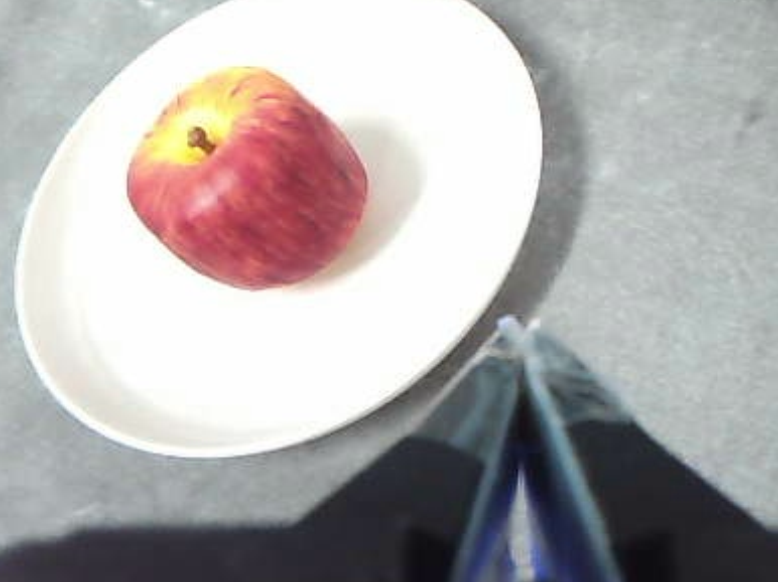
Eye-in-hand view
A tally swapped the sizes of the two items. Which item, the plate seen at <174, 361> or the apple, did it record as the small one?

the plate

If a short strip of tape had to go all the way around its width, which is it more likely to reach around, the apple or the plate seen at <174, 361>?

the apple

